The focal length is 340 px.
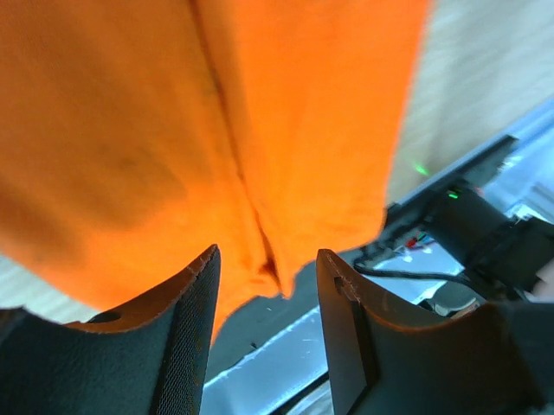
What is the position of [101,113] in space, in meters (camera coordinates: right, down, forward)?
(-0.060, -0.033, 0.115)

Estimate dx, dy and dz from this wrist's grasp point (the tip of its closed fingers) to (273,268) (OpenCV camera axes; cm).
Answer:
(0.0, 2.4, 9.4)

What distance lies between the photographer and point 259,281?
252 millimetres

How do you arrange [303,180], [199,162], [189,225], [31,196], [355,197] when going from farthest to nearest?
[355,197]
[303,180]
[189,225]
[199,162]
[31,196]

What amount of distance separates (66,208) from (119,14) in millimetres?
76

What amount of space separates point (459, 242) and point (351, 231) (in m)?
0.119

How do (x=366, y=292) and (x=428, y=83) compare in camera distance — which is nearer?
(x=366, y=292)

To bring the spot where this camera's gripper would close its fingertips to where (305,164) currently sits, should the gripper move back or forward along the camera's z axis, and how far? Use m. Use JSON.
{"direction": "forward", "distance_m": 0.050}

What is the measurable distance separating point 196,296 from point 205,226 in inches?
3.54

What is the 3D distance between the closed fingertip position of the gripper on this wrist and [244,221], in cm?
5.2

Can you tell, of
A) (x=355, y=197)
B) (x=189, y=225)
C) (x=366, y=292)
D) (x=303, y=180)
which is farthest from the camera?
(x=355, y=197)

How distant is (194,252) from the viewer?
0.194 meters

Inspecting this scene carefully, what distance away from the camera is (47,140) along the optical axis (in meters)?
0.111

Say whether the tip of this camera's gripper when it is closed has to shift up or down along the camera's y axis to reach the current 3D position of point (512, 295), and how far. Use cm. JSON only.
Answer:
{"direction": "down", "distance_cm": 5.0}

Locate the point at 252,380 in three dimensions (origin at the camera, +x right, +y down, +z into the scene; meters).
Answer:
(-0.034, 0.231, 0.455)

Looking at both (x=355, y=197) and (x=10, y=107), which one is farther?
(x=355, y=197)

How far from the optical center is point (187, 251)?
191mm

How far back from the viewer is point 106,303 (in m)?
0.175

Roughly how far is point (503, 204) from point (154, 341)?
63.1 centimetres

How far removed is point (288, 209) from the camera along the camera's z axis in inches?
8.71

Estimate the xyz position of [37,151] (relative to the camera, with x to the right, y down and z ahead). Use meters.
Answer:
(-0.080, -0.019, 0.112)

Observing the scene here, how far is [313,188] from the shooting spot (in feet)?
0.717

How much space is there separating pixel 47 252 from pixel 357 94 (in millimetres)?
165

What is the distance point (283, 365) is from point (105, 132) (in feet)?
1.473

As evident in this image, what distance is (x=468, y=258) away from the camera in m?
0.312

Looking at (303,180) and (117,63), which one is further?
(303,180)

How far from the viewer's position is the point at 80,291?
6.40 inches
